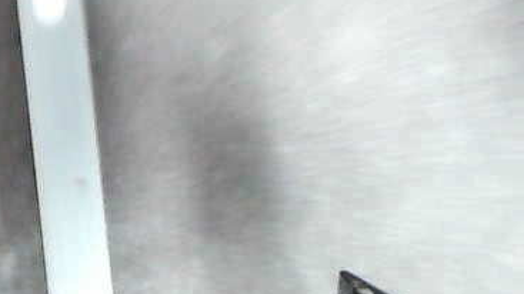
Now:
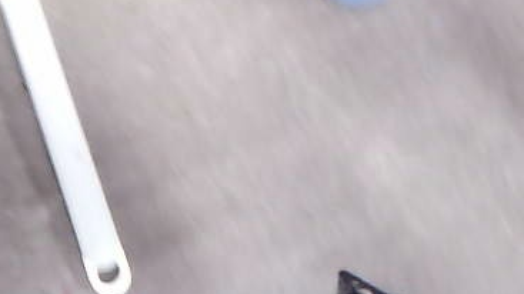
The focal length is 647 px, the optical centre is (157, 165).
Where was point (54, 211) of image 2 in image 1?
[25, 261]
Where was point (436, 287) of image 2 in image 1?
out of view
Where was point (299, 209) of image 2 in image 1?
out of view
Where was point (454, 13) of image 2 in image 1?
out of view
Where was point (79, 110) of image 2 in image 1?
[99, 96]
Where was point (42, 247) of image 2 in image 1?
out of view
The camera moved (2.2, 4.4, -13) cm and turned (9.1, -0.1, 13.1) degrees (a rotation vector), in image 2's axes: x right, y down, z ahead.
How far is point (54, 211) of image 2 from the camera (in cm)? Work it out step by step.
Same point in image 1: (25, 261)
Lens distortion: small
With the camera's turn undone = (25, 261) rotated by (-9.1, 0.1, -13.1) degrees = (59, 398)
Parallax in y = 398 − 211 = 187 px
Pixels from centre = 398 − 165 = 233 px
Depth = (focal length × move down − pixels from centre × move ahead) / parallax = (647 × 4.4 − 233 × (-13)) / 187 = (2846.8 − (-3029)) / 187 = 5875.8 / 187 = 31.4 cm
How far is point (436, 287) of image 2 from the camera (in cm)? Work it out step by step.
Same point in image 1: out of view, so can't triangulate
Depth by eye ≈ 34.3 cm
